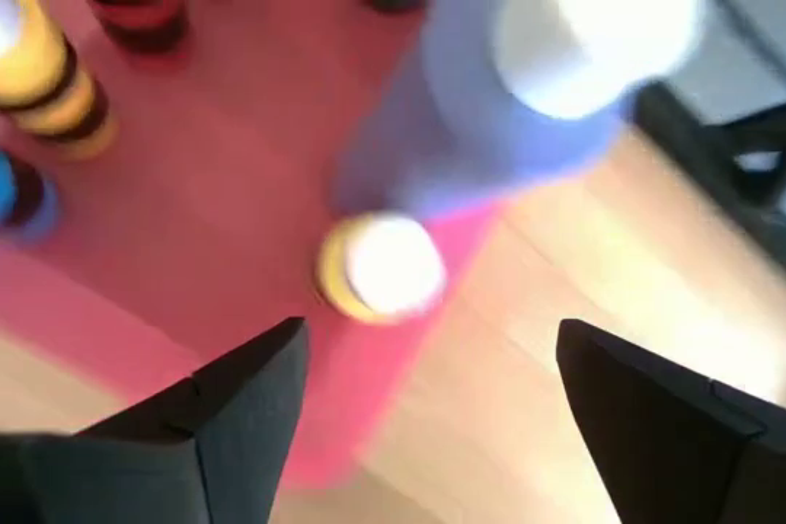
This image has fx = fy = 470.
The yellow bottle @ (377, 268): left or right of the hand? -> It's left for the yellow bottle @ (377, 268).
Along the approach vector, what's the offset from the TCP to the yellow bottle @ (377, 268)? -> Roughly 0.022m ahead of the tips.
